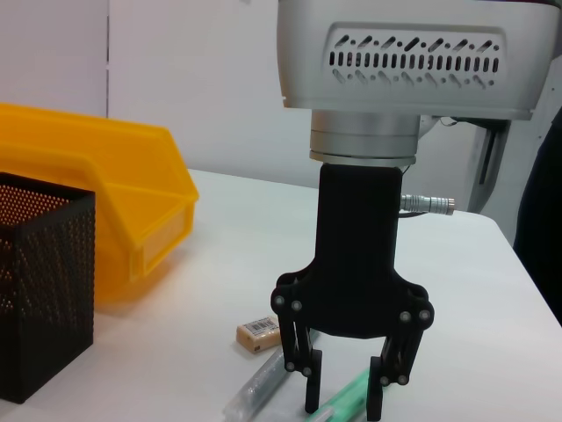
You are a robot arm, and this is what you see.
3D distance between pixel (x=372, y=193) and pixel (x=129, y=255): 209 millimetres
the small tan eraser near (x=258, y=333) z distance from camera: 378 millimetres
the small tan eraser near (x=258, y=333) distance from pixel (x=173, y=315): 78 millimetres
